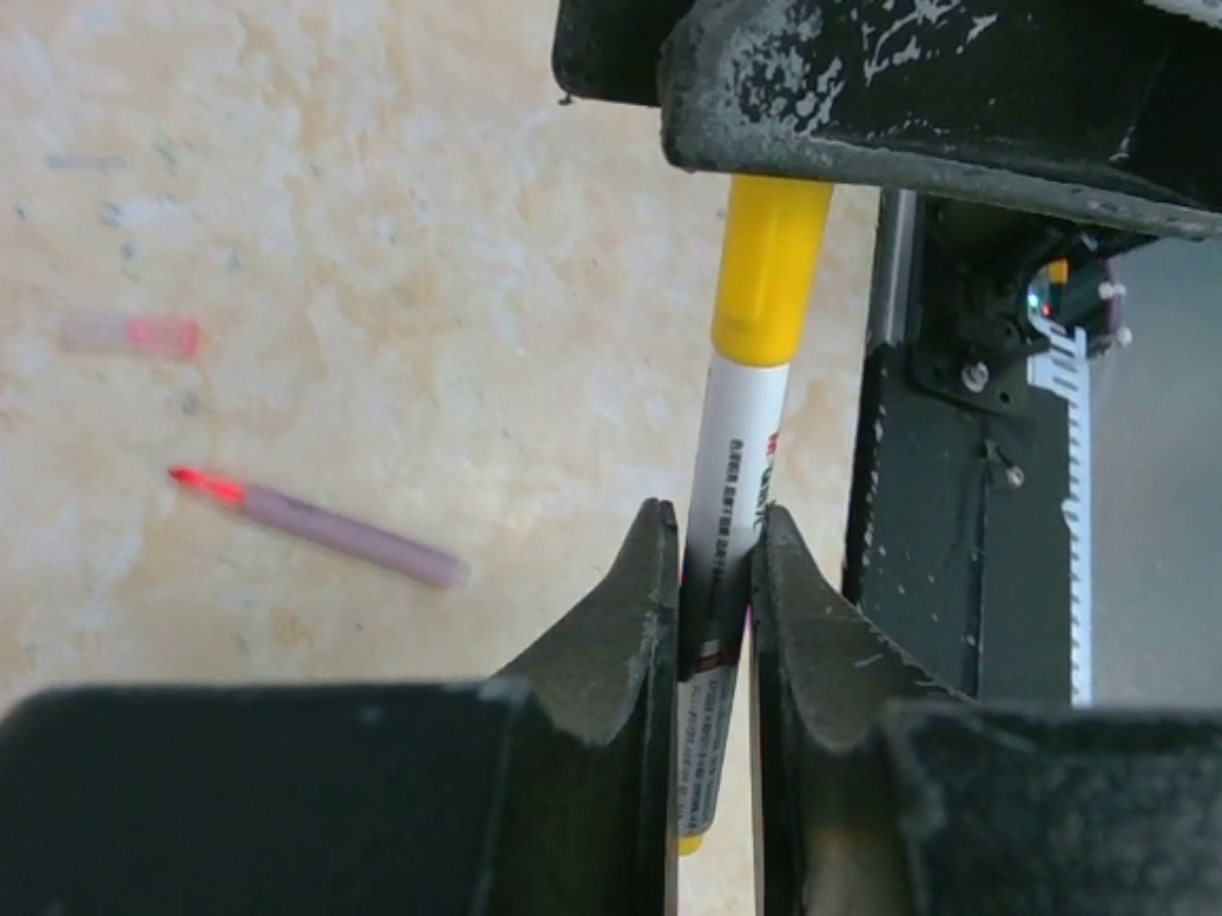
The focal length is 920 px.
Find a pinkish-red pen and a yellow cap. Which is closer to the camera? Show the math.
Pinkish-red pen: pixel (266, 505), depth ≈ 31.2 cm
Yellow cap: pixel (775, 218), depth ≈ 9.9 cm
Depths: 9.9 < 31.2
Closer: yellow cap
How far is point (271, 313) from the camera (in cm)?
34.2
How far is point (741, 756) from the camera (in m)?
0.354
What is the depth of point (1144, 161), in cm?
11.2
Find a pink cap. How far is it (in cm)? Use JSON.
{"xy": [91, 330], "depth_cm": 31.5}
